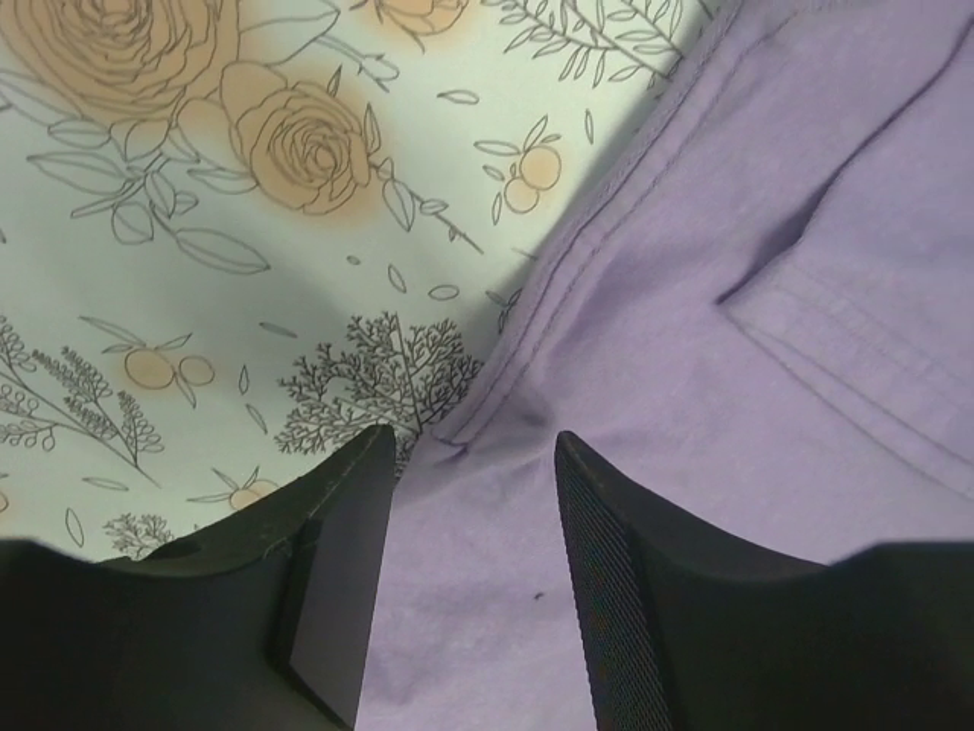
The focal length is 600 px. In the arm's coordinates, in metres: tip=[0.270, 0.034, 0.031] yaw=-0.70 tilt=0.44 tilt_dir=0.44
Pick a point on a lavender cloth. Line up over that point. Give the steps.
Lavender cloth: pixel (761, 229)
Where the gripper would land: (458, 407)
Offset right in the picture ~ 0.080 m
Offset up in the picture ~ 0.046 m
Picture right, in the arm's axes = (cos(yaw), sin(yaw)) = (cos(-0.70), sin(-0.70)) = (0.765, -0.644)
Picture up, in the arm's axes = (-sin(yaw), cos(yaw)) = (0.644, 0.765)
Move = offset right * picture right + offset up * picture up = 0.080 * (0.765, -0.644) + 0.046 * (0.644, 0.765) = (0.091, -0.016) m
Goal = tip + move = (0.270, 0.034) + (0.091, -0.016) = (0.361, 0.018) m
Distance to move = sqrt(0.091**2 + (-0.016)**2) = 0.092 m
Already lined up (within 0.02 m)? 0.092 >= 0.02, so no
